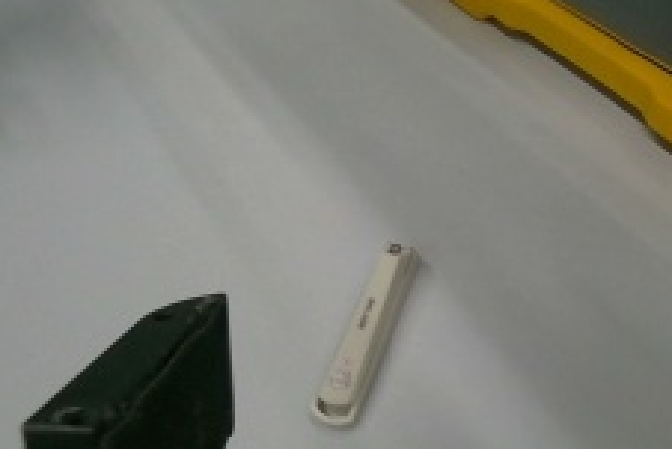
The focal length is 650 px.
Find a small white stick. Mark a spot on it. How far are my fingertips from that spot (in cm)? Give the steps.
Where the fingertips would meet: at (460, 320), depth ≈ 11.2 cm
Small white stick: at (364, 331), depth ≈ 22.1 cm
Forward = object depth - fingertip depth = 22.1 - 11.2 = 10.9 cm
Right of the fingertips ≈ -2.4 cm
Down from the fingertips ≈ 1.0 cm
Total distance = sqrt(forward^2 + right^2 + down^2) = sqrt(10.9^2 + (-2.4)^2 + 1.0^2) = 11.2 cm
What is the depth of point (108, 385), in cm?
7.0
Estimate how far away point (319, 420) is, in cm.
21.3
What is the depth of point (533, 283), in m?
0.236
